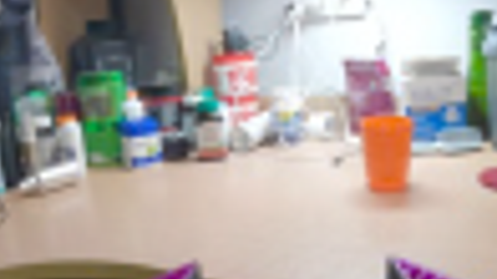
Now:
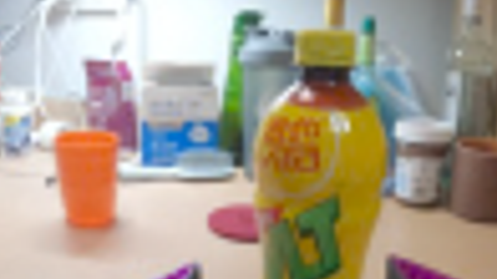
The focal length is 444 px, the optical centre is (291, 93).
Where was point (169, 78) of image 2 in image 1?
[425, 70]
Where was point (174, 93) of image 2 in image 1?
[431, 83]
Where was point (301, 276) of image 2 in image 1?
out of view
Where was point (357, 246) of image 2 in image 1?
out of view
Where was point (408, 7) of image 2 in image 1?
out of view
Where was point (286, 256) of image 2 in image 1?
out of view
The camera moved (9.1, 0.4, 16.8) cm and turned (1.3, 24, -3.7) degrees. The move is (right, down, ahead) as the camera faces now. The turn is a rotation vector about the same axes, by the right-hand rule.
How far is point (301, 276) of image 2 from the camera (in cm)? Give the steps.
Same point in image 1: out of view, so can't triangulate
Depth by eye ≈ 20.4 cm
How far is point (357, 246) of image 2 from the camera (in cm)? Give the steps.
Same point in image 1: out of view, so can't triangulate
Depth by eye ≈ 20.7 cm
